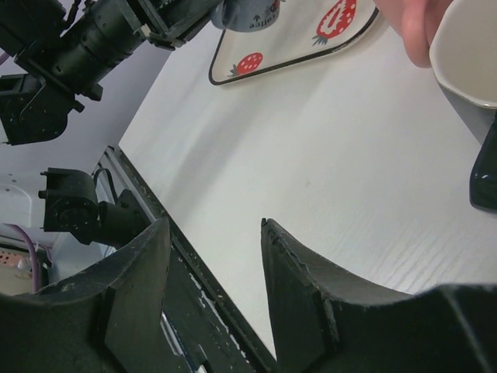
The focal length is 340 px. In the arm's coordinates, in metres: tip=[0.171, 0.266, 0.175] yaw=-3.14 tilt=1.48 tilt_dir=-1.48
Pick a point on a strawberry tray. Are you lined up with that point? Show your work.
Strawberry tray: pixel (319, 26)
Where the gripper would land if lowered straight down: (371, 294)
Error right in the picture: about 0.017 m (measured in the arm's xy plane; from this camera angle, the point appears left of the landing spot)
Error up in the picture: about 0.305 m
Picture right, in the arm's axes = (cos(yaw), sin(yaw)) = (cos(-3.14), sin(-3.14)) = (-1.000, -0.002)
Picture up, in the arm's axes = (-sin(yaw), cos(yaw)) = (0.002, -1.000)
Move = error right * picture right + error up * picture up = 0.017 * (-1.000, -0.002) + 0.305 * (0.002, -1.000) = (-0.016, -0.305) m
Target = tip + move = (0.171, 0.266) + (-0.016, -0.305) = (0.155, -0.039) m
Length of the move = sqrt((-0.016)^2 + (-0.305)^2) = 0.305 m
Lined up (within 0.02 m)? 0.305 >= 0.02, so no
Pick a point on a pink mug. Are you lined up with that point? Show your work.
Pink mug: pixel (415, 15)
Where the gripper would land if lowered straight down: (371, 294)
Error right in the picture: about 0.100 m
Error up in the picture: about 0.133 m
Picture right, in the arm's axes = (cos(yaw), sin(yaw)) = (cos(-3.14), sin(-3.14)) = (-1.000, -0.002)
Picture up, in the arm's axes = (-sin(yaw), cos(yaw)) = (0.002, -1.000)
Move = error right * picture right + error up * picture up = 0.100 * (-1.000, -0.002) + 0.133 * (0.002, -1.000) = (-0.100, -0.133) m
Target = tip + move = (0.171, 0.266) + (-0.100, -0.133) = (0.071, 0.133) m
Length of the move = sqrt((-0.100)^2 + (-0.133)^2) = 0.166 m
Lined up (within 0.02 m)? 0.166 >= 0.02, so no
